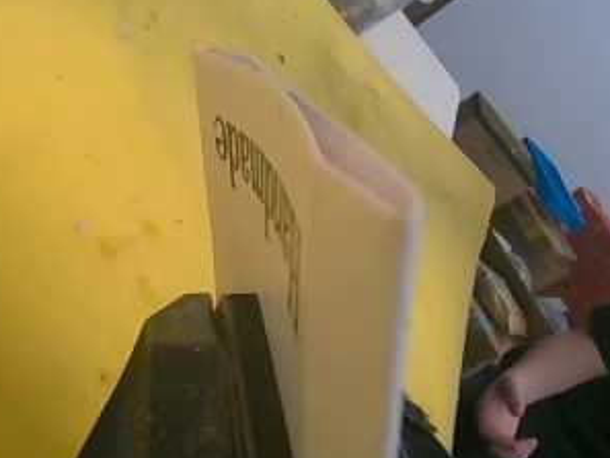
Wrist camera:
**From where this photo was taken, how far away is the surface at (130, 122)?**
18.6 centimeters

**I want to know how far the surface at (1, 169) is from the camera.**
14.0 centimeters

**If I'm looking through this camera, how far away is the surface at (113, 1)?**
21.1 centimeters

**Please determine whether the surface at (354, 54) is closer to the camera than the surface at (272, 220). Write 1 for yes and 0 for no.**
0

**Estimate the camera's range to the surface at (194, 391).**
6.9 centimeters

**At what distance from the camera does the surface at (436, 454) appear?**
7.0 centimeters

